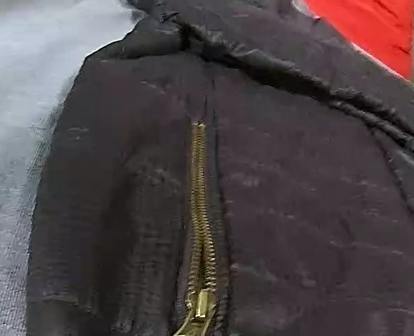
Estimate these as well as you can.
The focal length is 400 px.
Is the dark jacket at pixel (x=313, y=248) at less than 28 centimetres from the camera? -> yes
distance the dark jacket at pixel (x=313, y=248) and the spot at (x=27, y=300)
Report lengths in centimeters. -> Roughly 13.1 centimetres in a straight line.
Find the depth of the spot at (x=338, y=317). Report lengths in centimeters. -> 15.6 centimetres.
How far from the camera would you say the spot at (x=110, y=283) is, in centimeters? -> About 12.4 centimetres.
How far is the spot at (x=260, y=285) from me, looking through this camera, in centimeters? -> It's 15.2 centimetres away.
